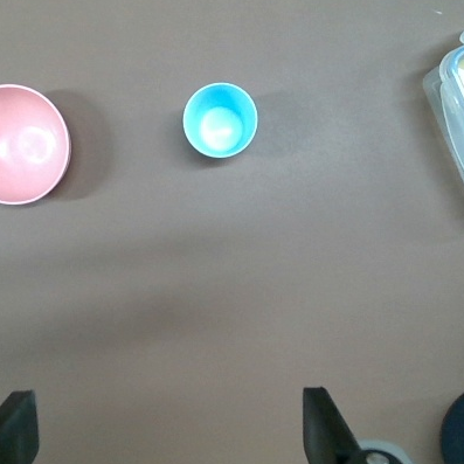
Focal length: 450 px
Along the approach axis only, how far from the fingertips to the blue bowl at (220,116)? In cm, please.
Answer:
The blue bowl at (220,116): 39.1cm.
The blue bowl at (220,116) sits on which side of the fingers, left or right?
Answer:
It's right for the blue bowl at (220,116).
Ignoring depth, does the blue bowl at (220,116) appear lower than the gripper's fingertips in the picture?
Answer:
No.
